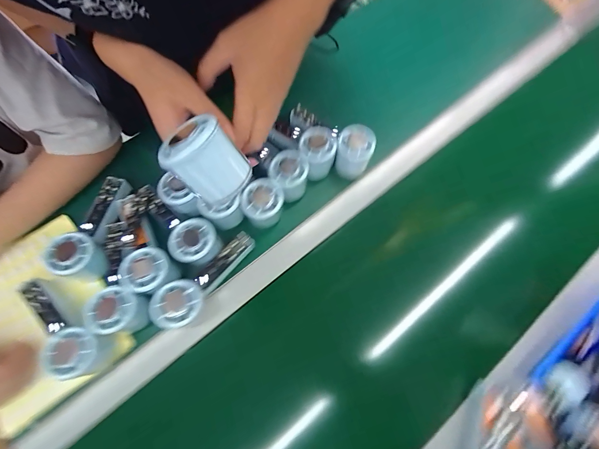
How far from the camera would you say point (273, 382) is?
625 mm

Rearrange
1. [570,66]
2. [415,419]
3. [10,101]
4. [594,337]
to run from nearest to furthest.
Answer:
[10,101], [594,337], [415,419], [570,66]

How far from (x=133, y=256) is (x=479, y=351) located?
2.229ft

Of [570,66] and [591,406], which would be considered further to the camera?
[570,66]

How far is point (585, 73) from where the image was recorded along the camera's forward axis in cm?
124.2

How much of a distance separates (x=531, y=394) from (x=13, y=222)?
2.547 ft

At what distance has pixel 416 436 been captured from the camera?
0.607 metres

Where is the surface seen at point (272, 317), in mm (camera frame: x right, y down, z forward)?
(-64, 223, 682)

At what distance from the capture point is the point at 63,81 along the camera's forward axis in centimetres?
37.1

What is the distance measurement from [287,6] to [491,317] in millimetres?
656

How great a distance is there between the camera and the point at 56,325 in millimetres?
355

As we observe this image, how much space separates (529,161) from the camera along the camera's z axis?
1.522 metres

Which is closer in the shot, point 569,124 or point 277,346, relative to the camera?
point 277,346

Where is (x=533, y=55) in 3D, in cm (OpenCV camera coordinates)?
(54.0, -39.2, 65.7)

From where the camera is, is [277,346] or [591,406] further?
[277,346]

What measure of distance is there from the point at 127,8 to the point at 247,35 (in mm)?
99

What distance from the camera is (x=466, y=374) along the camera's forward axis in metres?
0.606

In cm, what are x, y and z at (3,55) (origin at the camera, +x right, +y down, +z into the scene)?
(-33.1, -18.9, 31.7)

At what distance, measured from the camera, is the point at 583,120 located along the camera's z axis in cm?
126.8

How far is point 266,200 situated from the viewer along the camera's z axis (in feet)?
1.329

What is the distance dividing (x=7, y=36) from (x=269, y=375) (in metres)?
0.679

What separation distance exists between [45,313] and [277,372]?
44.6cm

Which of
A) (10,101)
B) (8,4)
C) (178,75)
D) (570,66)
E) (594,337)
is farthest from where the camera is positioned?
(570,66)
